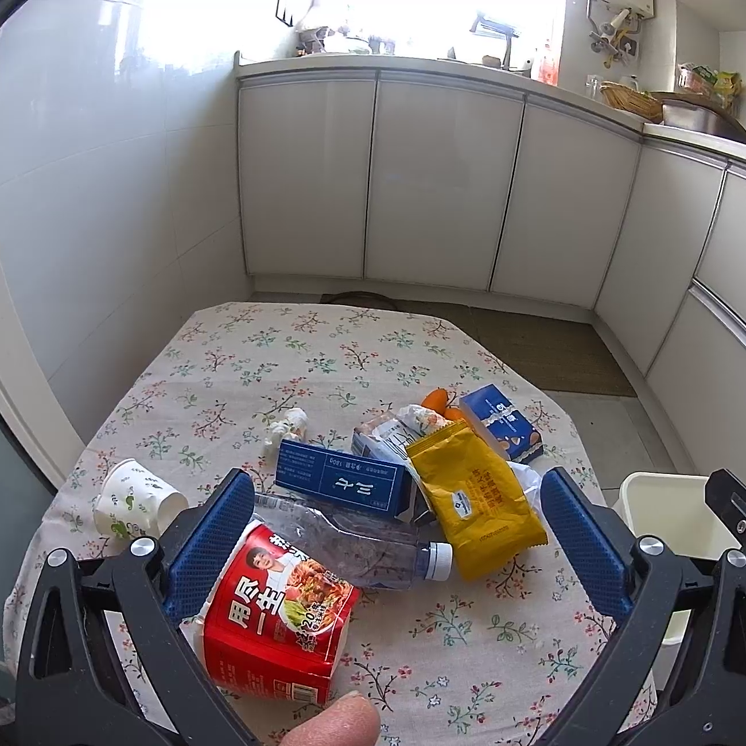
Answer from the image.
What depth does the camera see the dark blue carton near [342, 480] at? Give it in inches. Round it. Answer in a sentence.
Measured from the camera, the dark blue carton near [342, 480] is 10 in away.
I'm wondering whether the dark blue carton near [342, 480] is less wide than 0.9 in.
No
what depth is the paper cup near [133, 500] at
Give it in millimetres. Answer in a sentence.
From the viewpoint of this photo, the paper cup near [133, 500] is 229 mm away.
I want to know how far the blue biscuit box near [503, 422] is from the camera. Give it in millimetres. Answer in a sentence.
The blue biscuit box near [503, 422] has a depth from the camera of 385 mm.
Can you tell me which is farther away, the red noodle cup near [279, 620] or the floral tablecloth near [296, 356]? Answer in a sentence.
Checking the red noodle cup near [279, 620] against the floral tablecloth near [296, 356], the farther from the camera turns out to be the floral tablecloth.
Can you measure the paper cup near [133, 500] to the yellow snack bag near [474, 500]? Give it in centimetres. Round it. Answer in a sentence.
The 3D distance between the paper cup near [133, 500] and the yellow snack bag near [474, 500] comes to 30 cm.
